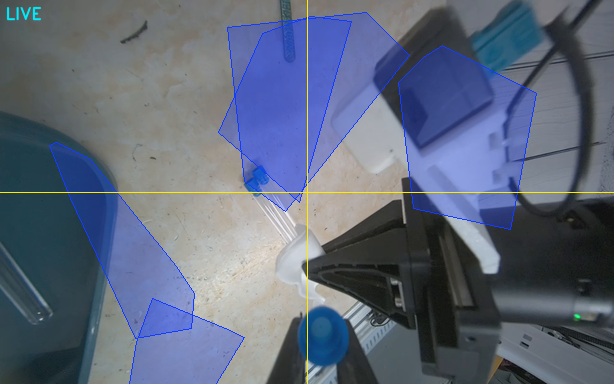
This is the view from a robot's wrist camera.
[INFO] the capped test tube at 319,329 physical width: 1.8cm.
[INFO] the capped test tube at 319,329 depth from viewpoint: 7.3cm.
